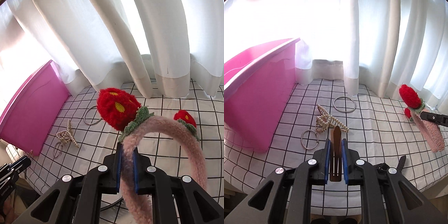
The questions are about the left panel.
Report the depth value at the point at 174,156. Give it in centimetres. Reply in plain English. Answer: Looks like 18.3 centimetres.
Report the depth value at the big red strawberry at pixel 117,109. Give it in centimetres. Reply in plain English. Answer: Looks like 11.5 centimetres.
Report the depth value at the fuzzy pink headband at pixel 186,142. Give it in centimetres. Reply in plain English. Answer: Looks like 11.1 centimetres.
